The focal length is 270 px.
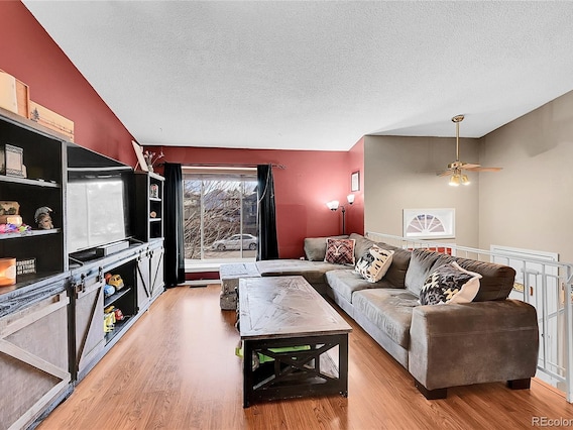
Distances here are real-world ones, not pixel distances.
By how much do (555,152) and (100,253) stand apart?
572 centimetres

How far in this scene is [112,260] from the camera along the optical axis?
2654 millimetres

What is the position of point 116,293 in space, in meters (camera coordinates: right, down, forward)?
(-1.94, 0.89, 3.03)

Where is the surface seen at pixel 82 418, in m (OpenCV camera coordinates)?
(-1.35, 1.34, 1.75)

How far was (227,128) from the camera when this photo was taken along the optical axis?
422 centimetres

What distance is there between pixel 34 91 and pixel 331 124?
3.42 m

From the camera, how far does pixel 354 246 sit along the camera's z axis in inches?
181

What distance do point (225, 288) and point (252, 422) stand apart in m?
2.13

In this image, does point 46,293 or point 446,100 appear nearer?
point 46,293

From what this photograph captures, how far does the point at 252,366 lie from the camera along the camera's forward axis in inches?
78.5

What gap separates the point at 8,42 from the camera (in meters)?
1.88

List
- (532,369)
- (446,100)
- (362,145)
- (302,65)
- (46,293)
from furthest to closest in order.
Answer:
(362,145), (446,100), (302,65), (532,369), (46,293)

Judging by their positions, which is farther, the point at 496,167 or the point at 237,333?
the point at 496,167

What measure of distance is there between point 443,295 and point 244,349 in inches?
63.6

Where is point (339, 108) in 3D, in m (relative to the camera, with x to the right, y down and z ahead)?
(0.69, -1.41, 3.68)

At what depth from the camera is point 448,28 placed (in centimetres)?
237

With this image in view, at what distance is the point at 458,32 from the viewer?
7.95ft

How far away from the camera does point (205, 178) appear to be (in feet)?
16.7

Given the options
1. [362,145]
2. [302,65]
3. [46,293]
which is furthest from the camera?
[362,145]

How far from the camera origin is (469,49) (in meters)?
2.66

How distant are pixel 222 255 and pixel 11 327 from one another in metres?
3.89

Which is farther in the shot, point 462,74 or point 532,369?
point 462,74

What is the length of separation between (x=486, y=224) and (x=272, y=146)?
4019 millimetres
